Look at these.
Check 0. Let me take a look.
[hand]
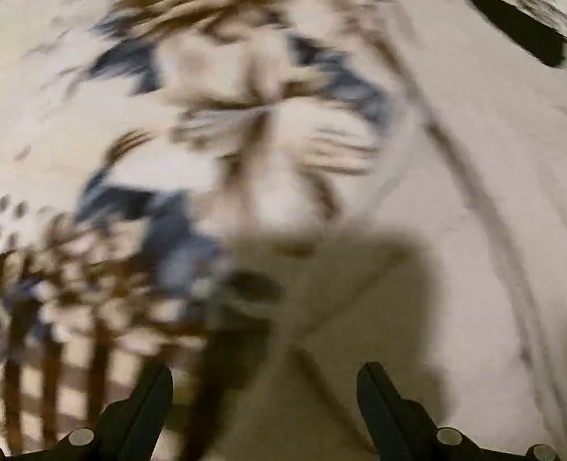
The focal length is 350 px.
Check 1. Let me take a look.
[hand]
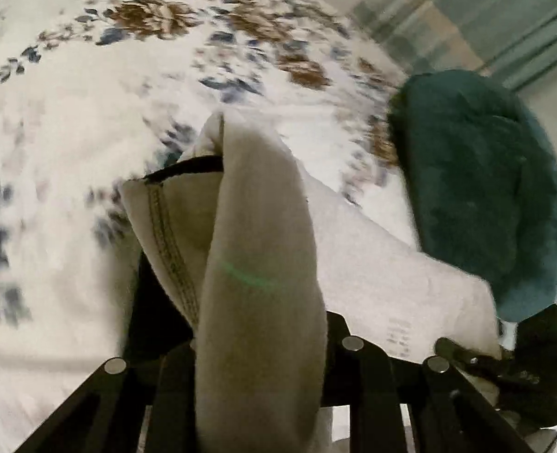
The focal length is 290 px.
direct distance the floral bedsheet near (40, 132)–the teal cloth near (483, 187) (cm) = 72.4
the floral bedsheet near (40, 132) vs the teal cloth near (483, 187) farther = teal cloth
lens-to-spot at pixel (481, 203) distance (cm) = 46.8
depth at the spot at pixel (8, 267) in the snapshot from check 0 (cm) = 15.1
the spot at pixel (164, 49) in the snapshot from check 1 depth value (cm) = 33.0
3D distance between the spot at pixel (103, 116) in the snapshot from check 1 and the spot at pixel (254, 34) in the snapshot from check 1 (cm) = 35.2
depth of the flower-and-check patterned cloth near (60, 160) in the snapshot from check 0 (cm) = 17.1
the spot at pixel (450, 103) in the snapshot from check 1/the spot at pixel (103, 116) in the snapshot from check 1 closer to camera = spot at pixel (103, 116) in the snapshot from check 1
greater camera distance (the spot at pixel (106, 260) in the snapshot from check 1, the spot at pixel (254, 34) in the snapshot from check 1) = spot at pixel (254, 34) in the snapshot from check 1
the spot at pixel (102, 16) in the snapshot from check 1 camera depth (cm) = 28.3
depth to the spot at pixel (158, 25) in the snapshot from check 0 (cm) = 20.5
